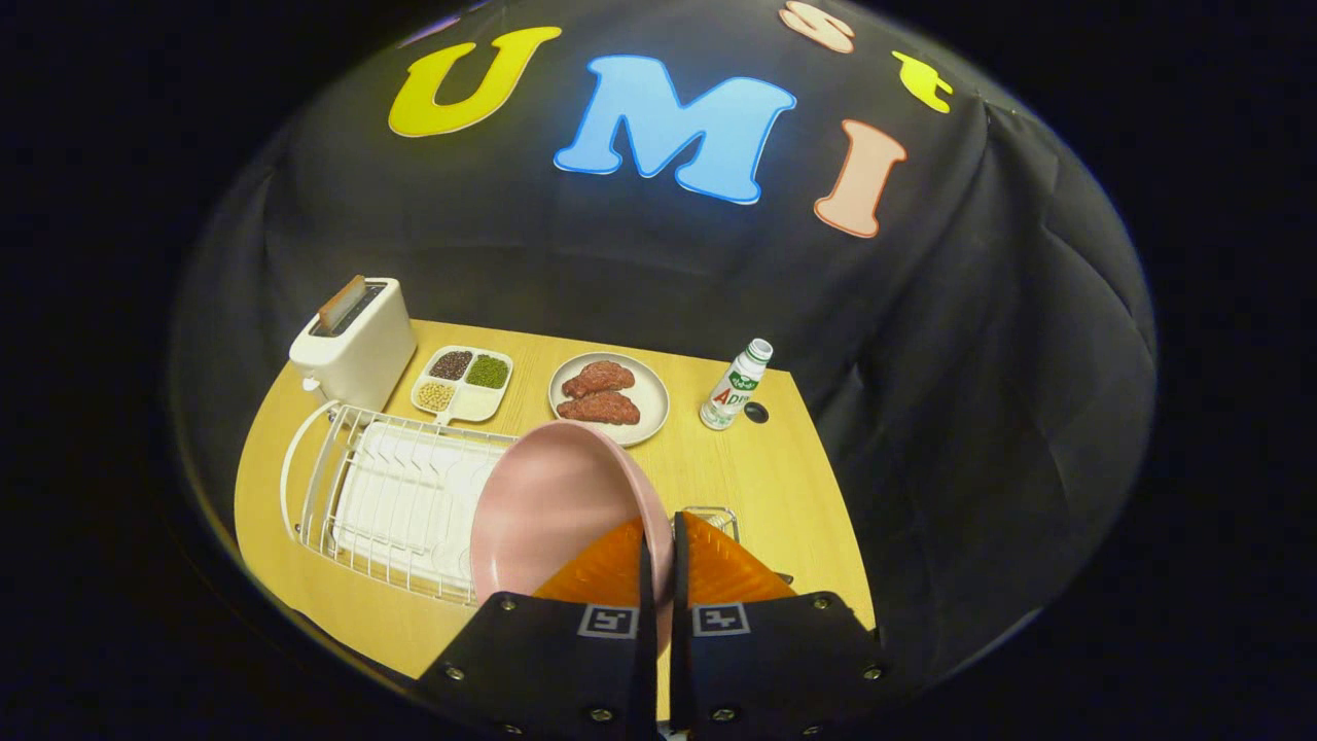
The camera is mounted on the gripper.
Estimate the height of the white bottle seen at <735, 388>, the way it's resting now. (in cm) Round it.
About 19 cm
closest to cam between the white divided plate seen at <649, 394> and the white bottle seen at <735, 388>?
The white bottle
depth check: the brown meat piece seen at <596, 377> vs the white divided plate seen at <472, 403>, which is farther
The brown meat piece
